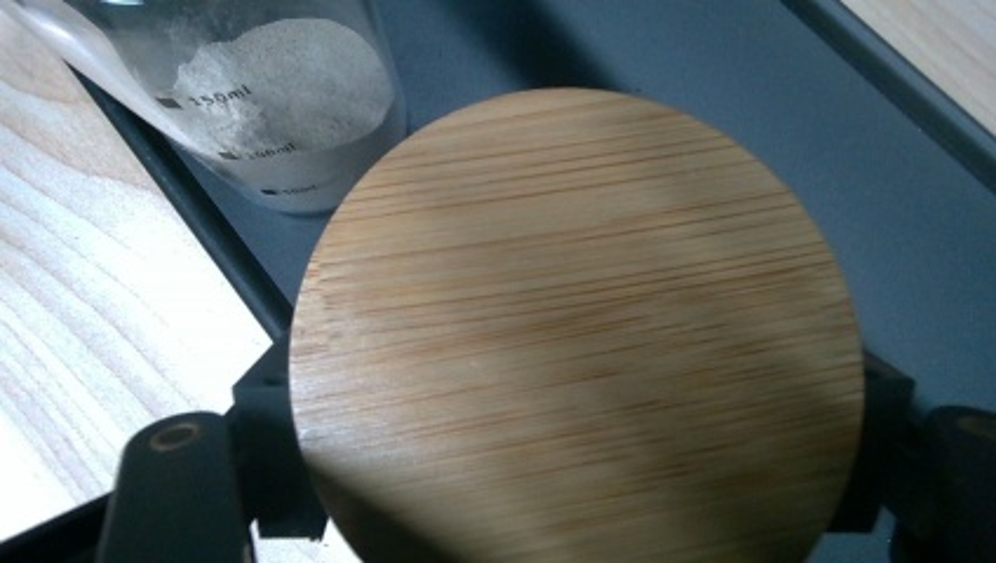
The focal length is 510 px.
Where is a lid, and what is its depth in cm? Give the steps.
Location: (574, 327)
Opposite edges: (294, 326), (856, 326)
Size in pixels = 856 − 294 = 562 px
True size ≈ 6.3 cm
Depth = focal length × true size / size in pixels = 510 × 6.3 / 562 = 5.7 cm
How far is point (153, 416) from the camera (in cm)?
15.7
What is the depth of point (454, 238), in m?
0.057
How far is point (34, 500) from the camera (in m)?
0.153
